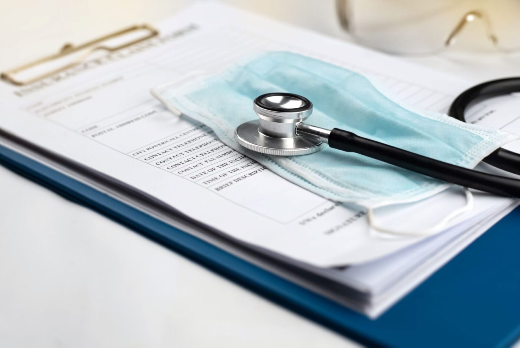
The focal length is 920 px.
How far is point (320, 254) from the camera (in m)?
0.379
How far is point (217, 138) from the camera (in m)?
0.477
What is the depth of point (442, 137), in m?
0.441
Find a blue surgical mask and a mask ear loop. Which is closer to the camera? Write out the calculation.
Blue surgical mask: at (336, 111), depth: about 47.7 cm
Mask ear loop: at (427, 231), depth: about 38.4 cm
Depths: 38.4 < 47.7
Answer: mask ear loop
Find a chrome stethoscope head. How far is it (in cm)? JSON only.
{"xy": [279, 126], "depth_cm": 44.4}
